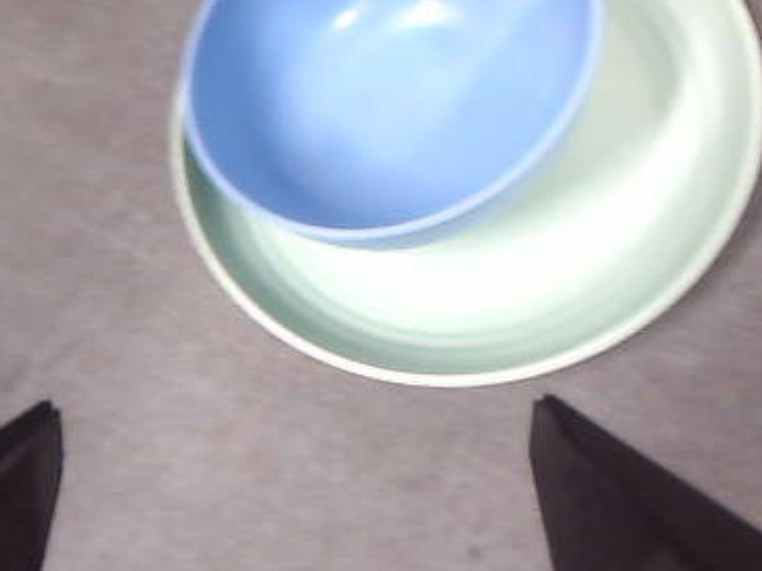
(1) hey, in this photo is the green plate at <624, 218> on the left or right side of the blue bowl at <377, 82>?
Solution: right
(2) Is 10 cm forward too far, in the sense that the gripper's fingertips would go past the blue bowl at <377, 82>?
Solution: No
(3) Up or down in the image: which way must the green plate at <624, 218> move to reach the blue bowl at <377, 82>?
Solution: up
